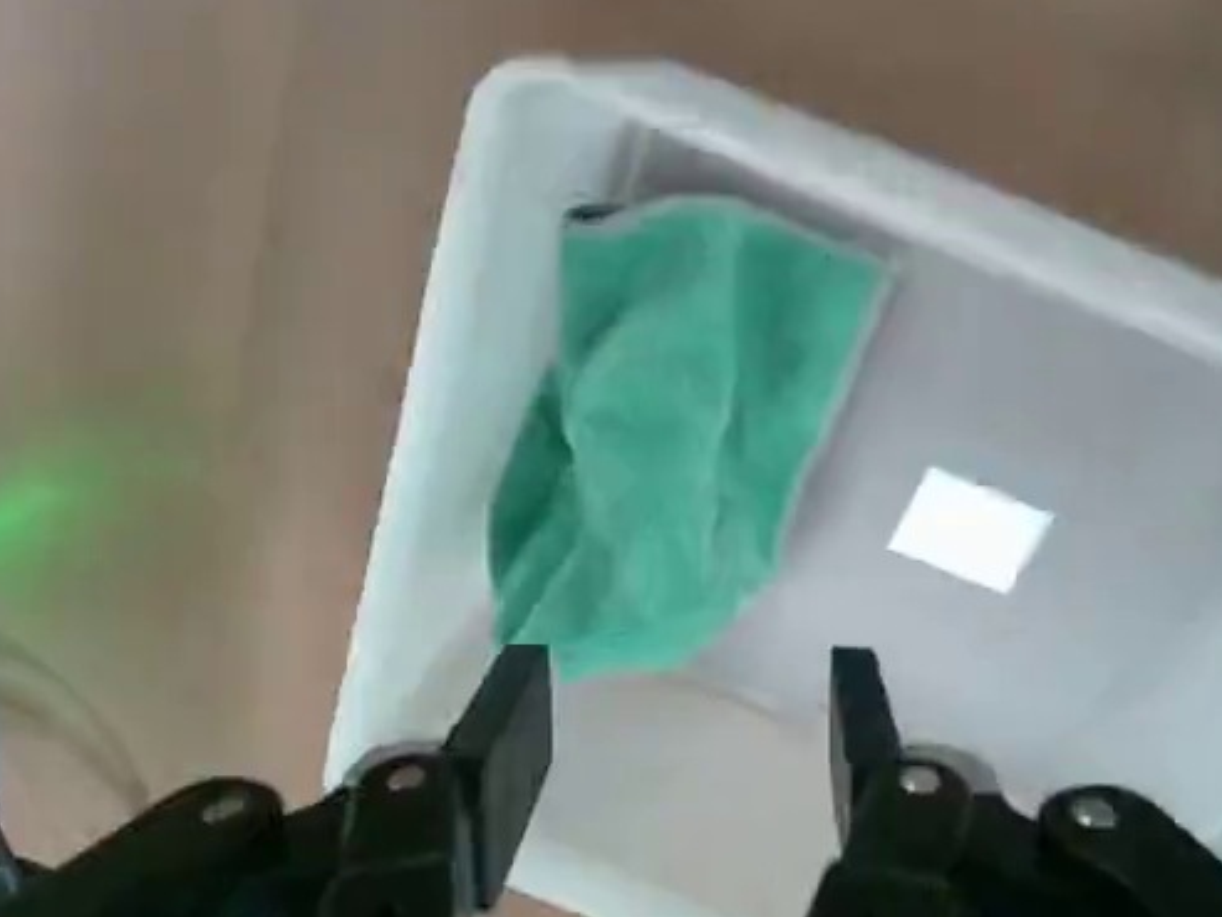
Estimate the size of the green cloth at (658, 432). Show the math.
Physical size ~ 15.5 cm
Edge pixels: (562, 675), (747, 207)
Size in pixels = sqrt((747 - 562)**2 + (675 - 207)**2) = 503 px
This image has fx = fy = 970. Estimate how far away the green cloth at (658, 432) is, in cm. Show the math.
Depth = focal length * physical size / size in pixels = 970 * 15.5 / 503 = 29.9 cm
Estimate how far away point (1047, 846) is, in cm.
10.0
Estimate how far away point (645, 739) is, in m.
0.399
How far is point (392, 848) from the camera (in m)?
0.092
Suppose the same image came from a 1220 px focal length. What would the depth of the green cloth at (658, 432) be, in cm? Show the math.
Depth = focal length * physical size / size in pixels = 1220 * 15.5 / 503 = 37.6 cm
